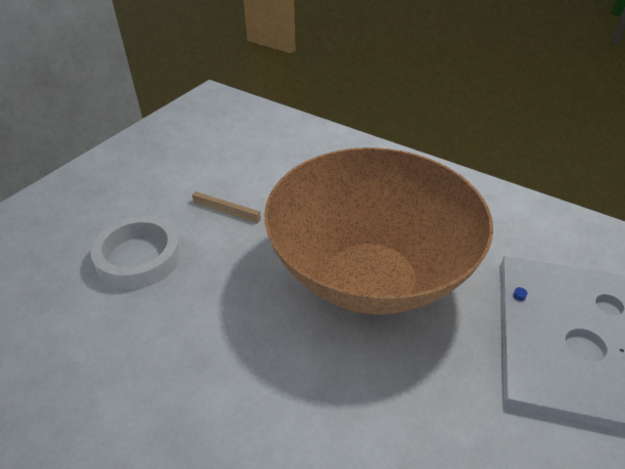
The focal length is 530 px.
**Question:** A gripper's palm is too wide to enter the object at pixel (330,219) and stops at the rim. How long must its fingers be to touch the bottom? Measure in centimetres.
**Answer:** about 9.7 centimeters

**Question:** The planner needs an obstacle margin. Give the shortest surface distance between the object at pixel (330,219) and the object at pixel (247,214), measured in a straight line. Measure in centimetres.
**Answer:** about 8.0 centimeters

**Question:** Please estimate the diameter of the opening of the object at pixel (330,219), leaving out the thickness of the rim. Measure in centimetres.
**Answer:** about 22.6 centimeters

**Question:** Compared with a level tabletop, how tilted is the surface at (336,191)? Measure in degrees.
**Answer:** about 58°

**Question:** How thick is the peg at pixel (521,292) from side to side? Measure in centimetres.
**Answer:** about 1.3 centimeters

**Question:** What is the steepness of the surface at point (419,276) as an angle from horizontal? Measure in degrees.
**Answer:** about 45°

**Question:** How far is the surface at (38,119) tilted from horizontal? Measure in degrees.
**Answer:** about 90°

